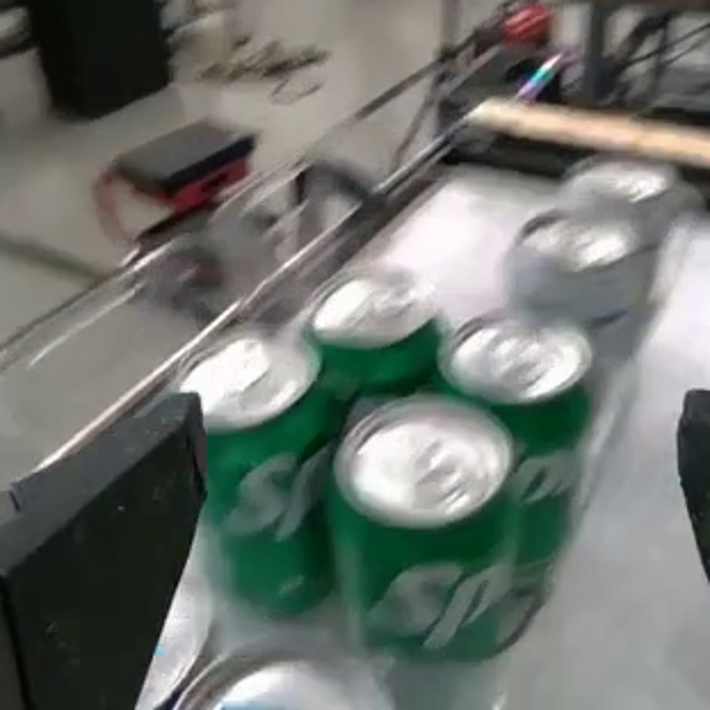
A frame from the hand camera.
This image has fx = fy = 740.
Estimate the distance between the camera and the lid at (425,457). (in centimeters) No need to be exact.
~25 cm

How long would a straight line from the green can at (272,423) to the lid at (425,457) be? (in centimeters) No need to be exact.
~6 cm

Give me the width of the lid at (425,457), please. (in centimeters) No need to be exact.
~6 cm

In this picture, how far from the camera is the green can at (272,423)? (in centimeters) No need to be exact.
~27 cm

